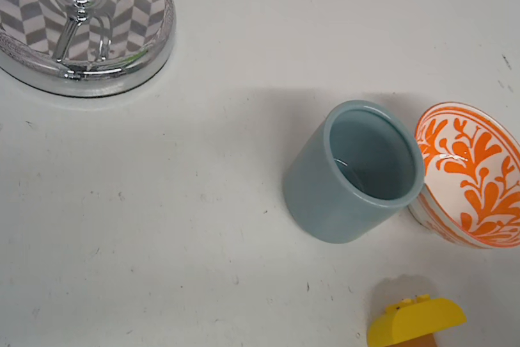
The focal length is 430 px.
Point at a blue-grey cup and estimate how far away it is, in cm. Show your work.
Pixel: (355, 193)
Edge pixels: (309, 233), (399, 121)
Size in pixels = sqrt((399 - 309)**2 + (233 - 121)**2) = 144 px
True size ~ 9.7 cm
Distance = focal length * true size / size in pixels = 430 * 9.7 / 144 = 29.0 cm
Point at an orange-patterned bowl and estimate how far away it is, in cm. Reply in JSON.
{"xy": [480, 201], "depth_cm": 36.8}
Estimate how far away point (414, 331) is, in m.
0.287
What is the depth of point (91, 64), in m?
0.302
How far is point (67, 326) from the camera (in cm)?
24.8
